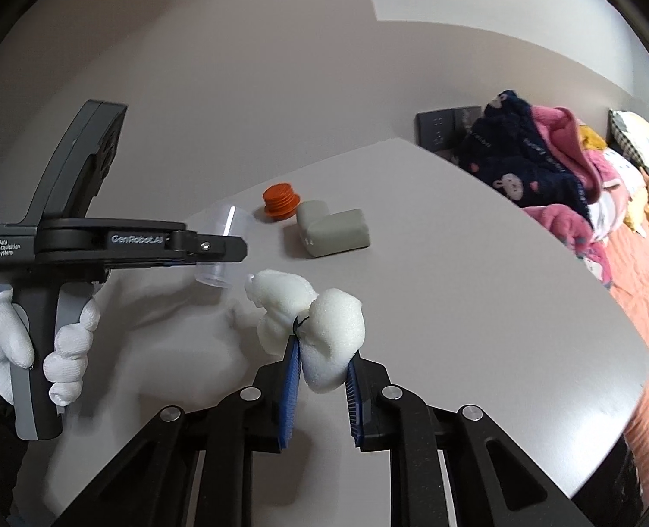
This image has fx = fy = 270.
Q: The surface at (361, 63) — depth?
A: 0.316 m
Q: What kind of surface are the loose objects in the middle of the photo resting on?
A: They are resting on a smooth, plain pale grey tabletop.
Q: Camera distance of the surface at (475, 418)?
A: 0.058 m
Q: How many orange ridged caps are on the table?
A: There is one orange ridged cap on the table.
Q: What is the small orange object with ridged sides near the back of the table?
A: It looks like a ridged plastic screw cap.
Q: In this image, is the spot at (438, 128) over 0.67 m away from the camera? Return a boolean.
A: false
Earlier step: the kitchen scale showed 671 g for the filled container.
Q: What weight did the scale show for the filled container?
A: 671 g
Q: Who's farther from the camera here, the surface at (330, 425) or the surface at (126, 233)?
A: the surface at (330, 425)
